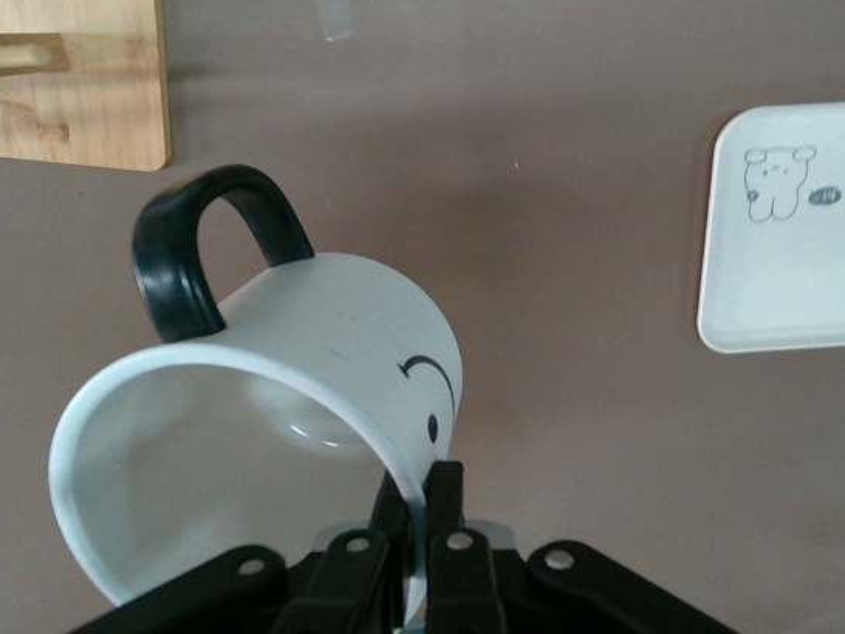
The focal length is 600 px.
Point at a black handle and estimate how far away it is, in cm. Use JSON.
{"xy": [171, 277], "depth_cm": 13.2}
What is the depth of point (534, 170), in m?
0.484
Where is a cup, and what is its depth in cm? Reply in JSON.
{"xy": [257, 429], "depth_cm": 20.8}
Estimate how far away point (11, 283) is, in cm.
50.1
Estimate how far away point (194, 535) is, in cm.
17.2
